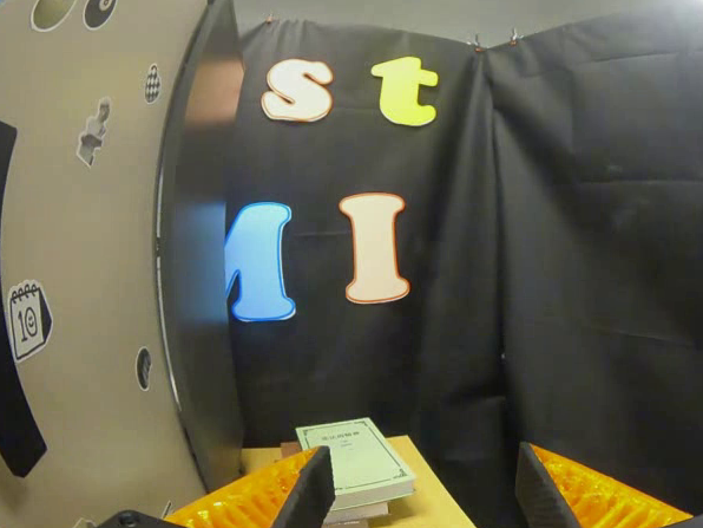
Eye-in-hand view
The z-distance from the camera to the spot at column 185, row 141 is 0.391 meters.
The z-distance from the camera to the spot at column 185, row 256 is 0.438 meters.
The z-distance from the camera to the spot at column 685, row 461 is 0.417 meters.
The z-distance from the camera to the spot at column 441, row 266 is 0.979 meters.
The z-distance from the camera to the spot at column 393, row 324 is 0.955 meters.
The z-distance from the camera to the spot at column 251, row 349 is 0.847 meters.
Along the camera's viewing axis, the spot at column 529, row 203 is 0.846 meters out.
